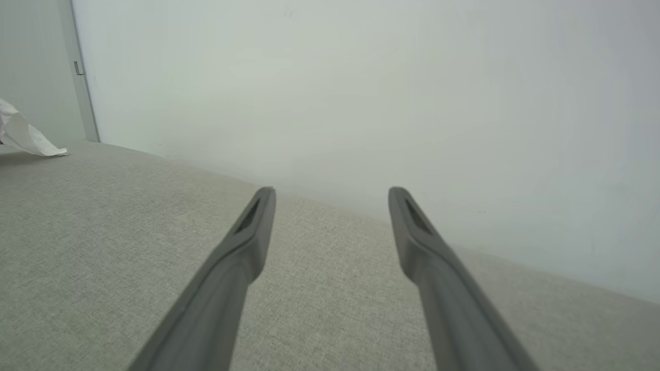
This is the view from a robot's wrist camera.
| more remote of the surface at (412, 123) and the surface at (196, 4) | surface at (196, 4) |
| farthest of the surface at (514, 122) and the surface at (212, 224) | surface at (514, 122) |
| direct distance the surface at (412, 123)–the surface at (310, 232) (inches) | 10.7 |
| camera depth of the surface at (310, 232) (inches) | 11.9 |
